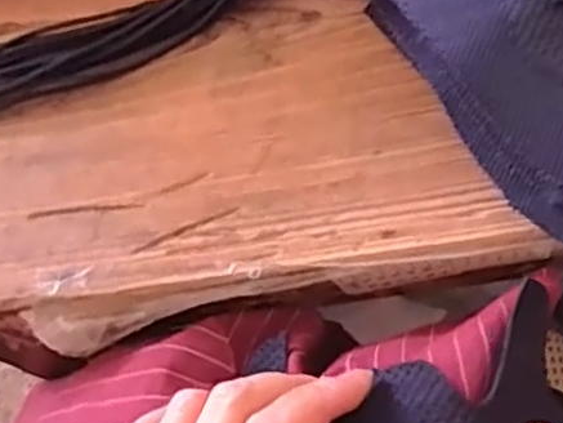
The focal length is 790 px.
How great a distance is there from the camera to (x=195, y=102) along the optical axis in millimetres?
408

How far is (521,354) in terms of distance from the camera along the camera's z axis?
320mm

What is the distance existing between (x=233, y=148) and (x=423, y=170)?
9.3 cm

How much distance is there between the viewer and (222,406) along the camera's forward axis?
0.974 feet

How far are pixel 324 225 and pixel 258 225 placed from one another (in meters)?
0.03

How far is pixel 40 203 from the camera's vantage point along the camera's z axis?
0.40 metres

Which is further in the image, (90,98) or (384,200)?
(90,98)

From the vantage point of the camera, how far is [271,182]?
381 millimetres

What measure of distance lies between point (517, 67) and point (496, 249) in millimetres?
89

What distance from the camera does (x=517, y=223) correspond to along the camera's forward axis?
0.35 m

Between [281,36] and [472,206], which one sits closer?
[472,206]

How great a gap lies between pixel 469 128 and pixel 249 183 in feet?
0.36

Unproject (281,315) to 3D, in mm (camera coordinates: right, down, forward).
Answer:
(1, 53, 412)

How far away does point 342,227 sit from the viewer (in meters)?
0.37

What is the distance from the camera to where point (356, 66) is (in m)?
0.40

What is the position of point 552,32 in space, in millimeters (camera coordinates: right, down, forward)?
(112, -74, 311)

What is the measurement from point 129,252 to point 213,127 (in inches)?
2.85

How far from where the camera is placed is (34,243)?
1.288ft

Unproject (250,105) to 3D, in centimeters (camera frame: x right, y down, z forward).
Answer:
(-1.4, -5.3, 40.1)

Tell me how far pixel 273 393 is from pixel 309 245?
84 mm
